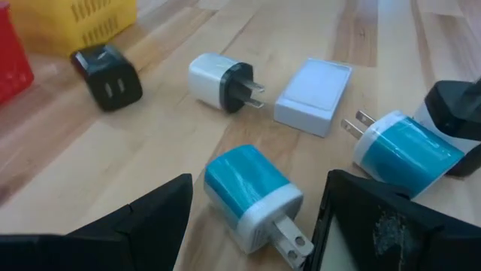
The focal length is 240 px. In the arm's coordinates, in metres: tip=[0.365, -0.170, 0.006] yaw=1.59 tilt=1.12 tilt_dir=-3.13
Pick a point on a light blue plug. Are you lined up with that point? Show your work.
Light blue plug: at (252, 193)
Going straight down, the gripper lands at: (264, 180)
Gap right in the picture ≈ -0.005 m
Gap up in the picture ≈ -0.009 m
Picture right, in the arm's axes = (cos(yaw), sin(yaw)) = (cos(1.59), sin(1.59)) = (-0.019, 1.000)
Picture up, in the arm's axes = (-sin(yaw), cos(yaw)) = (-1.000, -0.019)
Move = gap right × picture right + gap up × picture up = -0.005 × (-0.019, 1.000) + (-0.009) × (-1.000, -0.019) = (0.009, -0.005) m
New position = tip + move = (0.365, -0.170) + (0.009, -0.005) = (0.374, -0.175) m
Length of the move = √(0.009² + (-0.005)²) = 0.010 m
Lined up (within 0.02 m)? 0.010 < 0.02, so yes
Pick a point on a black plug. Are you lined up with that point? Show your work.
Black plug: at (109, 75)
Going straight down, the gripper lands at: (264, 180)
Gap right in the picture ≈ -0.098 m
Gap up in the picture ≈ 0.080 m
Picture right, in the arm's axes = (cos(yaw), sin(yaw)) = (cos(1.59), sin(1.59)) = (-0.019, 1.000)
Picture up, in the arm's axes = (-sin(yaw), cos(yaw)) = (-1.000, -0.019)
Move = gap right × picture right + gap up × picture up = -0.098 × (-0.019, 1.000) + 0.080 × (-1.000, -0.019) = (-0.078, -0.100) m
New position = tip + move = (0.365, -0.170) + (-0.078, -0.100) = (0.287, -0.270) m
Length of the move = √((-0.078)² + (-0.100)²) = 0.127 m
Lined up (within 0.02 m)? 0.127 ≥ 0.02, so no
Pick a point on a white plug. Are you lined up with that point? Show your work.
White plug: at (218, 81)
Going straight down, the gripper lands at: (264, 180)
Gap right in the picture ≈ -0.026 m
Gap up in the picture ≈ 0.073 m
Picture right, in the arm's axes = (cos(yaw), sin(yaw)) = (cos(1.59), sin(1.59)) = (-0.019, 1.000)
Picture up, in the arm's axes = (-sin(yaw), cos(yaw)) = (-1.000, -0.019)
Move = gap right × picture right + gap up × picture up = -0.026 × (-0.019, 1.000) + 0.073 × (-1.000, -0.019) = (-0.073, -0.027) m
New position = tip + move = (0.365, -0.170) + (-0.073, -0.027) = (0.292, -0.197) m
Length of the move = √((-0.073)² + (-0.027)²) = 0.078 m
Lined up (within 0.02 m)? 0.078 ≥ 0.02, so no
